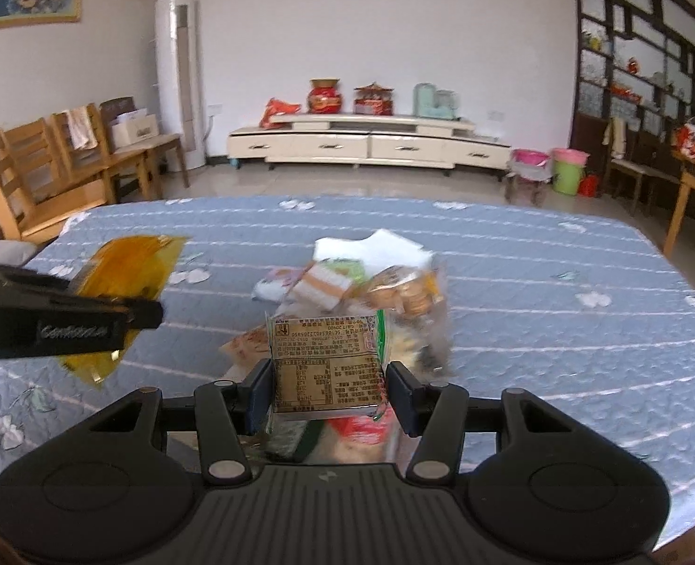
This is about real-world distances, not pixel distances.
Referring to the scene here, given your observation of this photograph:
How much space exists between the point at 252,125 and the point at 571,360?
2939 mm

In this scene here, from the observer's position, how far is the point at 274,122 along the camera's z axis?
2589 millimetres

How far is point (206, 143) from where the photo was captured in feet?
8.968

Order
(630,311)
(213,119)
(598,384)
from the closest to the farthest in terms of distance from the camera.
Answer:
1. (598,384)
2. (630,311)
3. (213,119)

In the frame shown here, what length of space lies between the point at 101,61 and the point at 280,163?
173.7 cm

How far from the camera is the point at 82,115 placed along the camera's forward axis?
56.28 inches

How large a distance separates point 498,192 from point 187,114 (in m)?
2.534

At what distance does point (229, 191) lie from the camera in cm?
227.1

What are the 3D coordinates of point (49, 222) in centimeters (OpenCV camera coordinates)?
(-97.7, -20.5, 83.0)

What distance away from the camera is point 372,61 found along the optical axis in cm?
232.1

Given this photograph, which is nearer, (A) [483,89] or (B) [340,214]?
(B) [340,214]

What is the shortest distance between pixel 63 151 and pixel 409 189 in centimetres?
218.6

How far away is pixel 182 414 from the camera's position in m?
0.081

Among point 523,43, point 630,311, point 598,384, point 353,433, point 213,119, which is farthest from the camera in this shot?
point 213,119

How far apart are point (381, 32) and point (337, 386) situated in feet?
9.359

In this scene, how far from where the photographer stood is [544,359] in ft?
0.985

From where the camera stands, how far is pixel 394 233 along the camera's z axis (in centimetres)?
53.7

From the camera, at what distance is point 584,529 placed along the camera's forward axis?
0.035 meters

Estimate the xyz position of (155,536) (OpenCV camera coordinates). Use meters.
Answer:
(-0.028, 0.037, 0.035)

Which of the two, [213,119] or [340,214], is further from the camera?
[213,119]

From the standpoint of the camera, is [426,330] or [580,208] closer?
[426,330]

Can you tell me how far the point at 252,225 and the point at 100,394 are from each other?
37.5 cm

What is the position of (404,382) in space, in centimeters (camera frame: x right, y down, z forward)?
(1.8, 3.1, 10.7)
